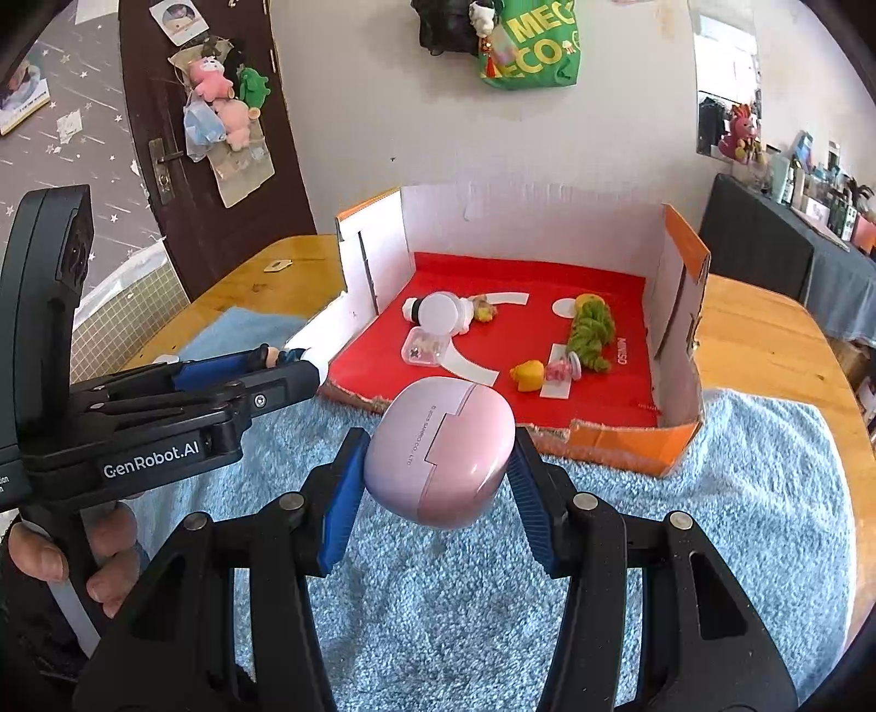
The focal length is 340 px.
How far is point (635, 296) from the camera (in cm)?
30.0
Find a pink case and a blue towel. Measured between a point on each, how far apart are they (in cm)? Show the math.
Pink case: at (439, 451), depth ≈ 9.6 cm
Blue towel: at (427, 619), depth ≈ 13.2 cm
Offset in the image plane ≈ 10.8 cm
Depth offset = 13.2 - 9.6 = 3.6 cm
Straight-line distance = sqrt(offset in the image plane^2 + depth offset^2) = sqrt(10.8^2 + 3.6^2) = 11.4 cm
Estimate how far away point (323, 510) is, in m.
0.07
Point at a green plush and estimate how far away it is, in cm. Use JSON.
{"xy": [594, 322], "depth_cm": 24.6}
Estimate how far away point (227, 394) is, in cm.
10.9
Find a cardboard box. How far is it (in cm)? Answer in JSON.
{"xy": [561, 226], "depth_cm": 30.1}
